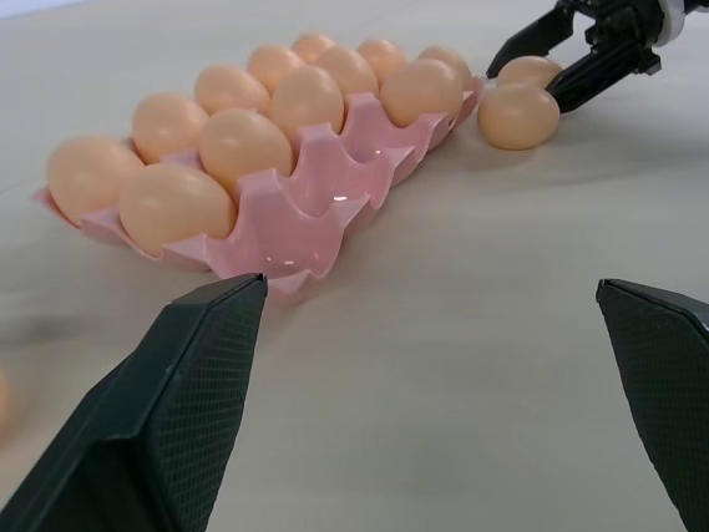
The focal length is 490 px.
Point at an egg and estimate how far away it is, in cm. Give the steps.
Position in the image: (90, 168)
Edge pixels: (56, 205), (118, 142)
Apparent span = √((118 − 56)² + (205 − 142)²) = 88 px
Physical span ≈ 3.3 cm
Distance from the camera = focal length × physical span / apparent span = 490 × 3.3 / 88 = 18.4 cm
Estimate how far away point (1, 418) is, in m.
0.153
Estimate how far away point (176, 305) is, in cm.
7.6
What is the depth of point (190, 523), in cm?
6.6
